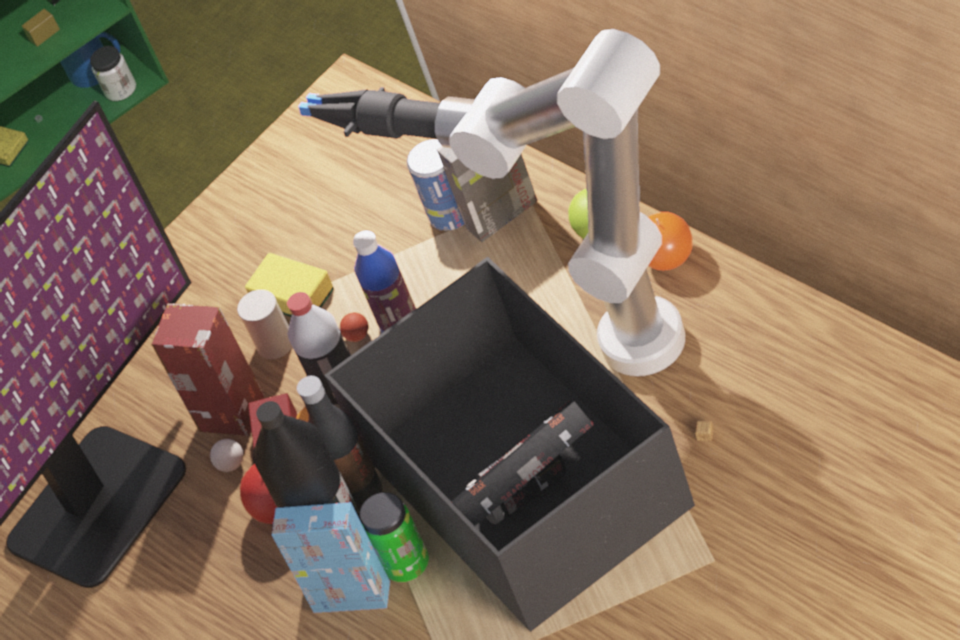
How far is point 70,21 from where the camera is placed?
516.6 centimetres

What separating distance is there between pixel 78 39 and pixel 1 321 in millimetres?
1944

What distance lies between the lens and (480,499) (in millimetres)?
3281

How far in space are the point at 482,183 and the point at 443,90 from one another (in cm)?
59.5

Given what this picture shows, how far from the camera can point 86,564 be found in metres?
3.48

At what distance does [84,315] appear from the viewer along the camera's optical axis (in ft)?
11.15

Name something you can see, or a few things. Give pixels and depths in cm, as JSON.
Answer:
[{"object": "monitor", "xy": [71, 349], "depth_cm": 339.8}, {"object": "box", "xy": [522, 462], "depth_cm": 328.8}]

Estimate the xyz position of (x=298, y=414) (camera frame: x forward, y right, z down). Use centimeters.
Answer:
(350.3, -23.7, 12.3)

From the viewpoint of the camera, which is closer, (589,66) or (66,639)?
(589,66)

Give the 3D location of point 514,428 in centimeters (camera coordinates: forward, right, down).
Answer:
(345.9, 4.4, 14.0)

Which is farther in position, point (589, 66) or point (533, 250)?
point (533, 250)

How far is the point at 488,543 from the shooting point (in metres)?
3.15

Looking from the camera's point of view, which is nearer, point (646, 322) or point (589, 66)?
point (589, 66)

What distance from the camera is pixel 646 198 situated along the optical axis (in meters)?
3.96

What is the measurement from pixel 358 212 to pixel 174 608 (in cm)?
66.1

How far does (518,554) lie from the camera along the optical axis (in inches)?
124.34

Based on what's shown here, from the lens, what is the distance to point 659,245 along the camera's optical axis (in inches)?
132.58

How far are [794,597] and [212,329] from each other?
0.82m
